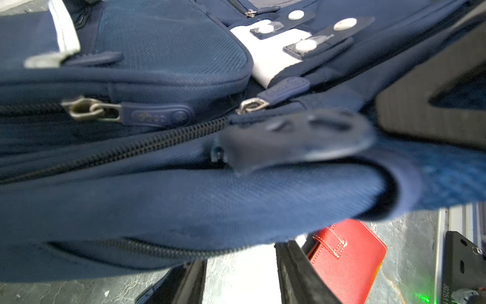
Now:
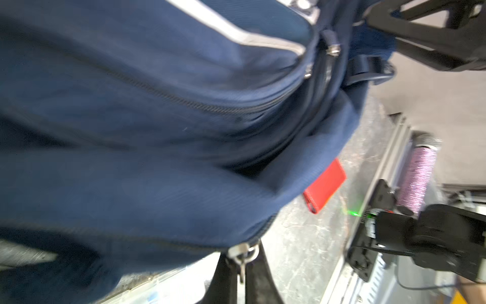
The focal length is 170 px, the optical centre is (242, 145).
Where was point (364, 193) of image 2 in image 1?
[429, 264]
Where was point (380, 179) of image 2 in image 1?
[448, 233]
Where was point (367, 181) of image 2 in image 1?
[427, 242]
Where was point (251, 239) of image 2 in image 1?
moved
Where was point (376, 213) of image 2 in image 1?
[464, 300]
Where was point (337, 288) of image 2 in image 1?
out of view
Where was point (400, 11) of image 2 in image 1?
moved
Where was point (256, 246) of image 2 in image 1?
moved
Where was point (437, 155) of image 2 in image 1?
out of view
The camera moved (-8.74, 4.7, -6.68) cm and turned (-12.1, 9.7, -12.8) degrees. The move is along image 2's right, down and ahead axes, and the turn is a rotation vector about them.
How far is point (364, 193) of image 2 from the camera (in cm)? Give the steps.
Same point in image 1: (429, 264)
Lens distortion: small, but non-square pixels can throw off triangulation
Depth by eye ≈ 37.6 cm
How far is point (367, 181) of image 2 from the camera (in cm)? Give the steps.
Same point in image 1: (427, 242)
Lens distortion: small, but non-square pixels can throw off triangulation
Depth by eye ≈ 38.6 cm
